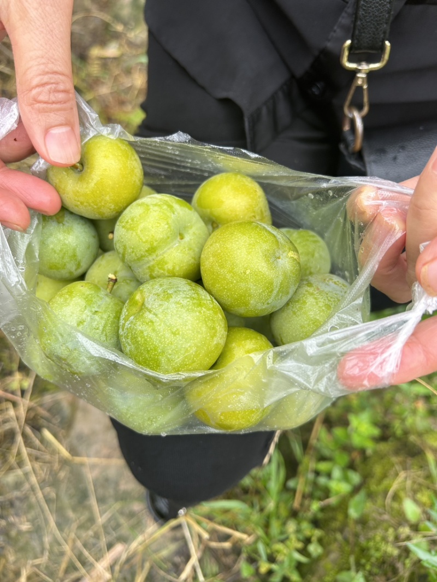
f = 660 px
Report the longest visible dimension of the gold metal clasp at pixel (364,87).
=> around 5.4 centimeters
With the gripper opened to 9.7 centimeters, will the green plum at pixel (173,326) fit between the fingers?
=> yes
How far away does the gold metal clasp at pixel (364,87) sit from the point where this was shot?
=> around 32.6 centimeters
